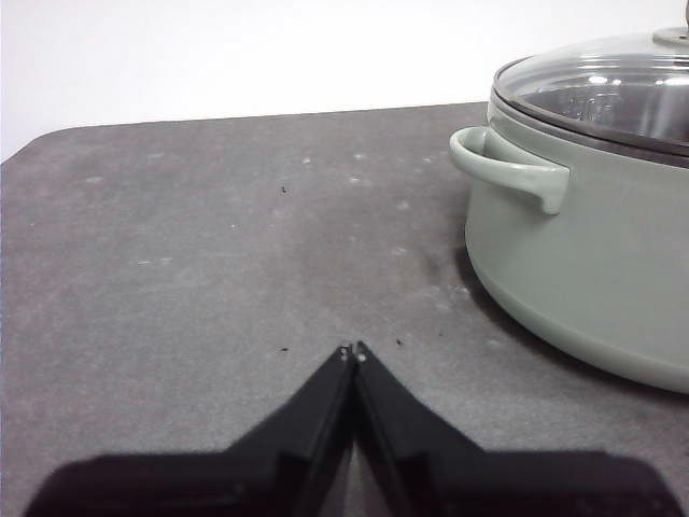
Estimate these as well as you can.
What's the camera depth reading for the spot at pixel column 332, row 463?
Answer:
I'd estimate 95 millimeters.
Can you tell me whether the spot at pixel column 440, row 122 or the steamer at column 581, row 270 is closer to the camera?
Answer:
The nearer one is the steamer at column 581, row 270.
what's the real distance the spot at pixel column 92, row 128 to the steamer at column 581, row 270
Answer:
Estimated: 711 millimeters.
Can you tell how far the spot at pixel column 92, row 128 is from the camera?
Answer:
716 millimeters or so.
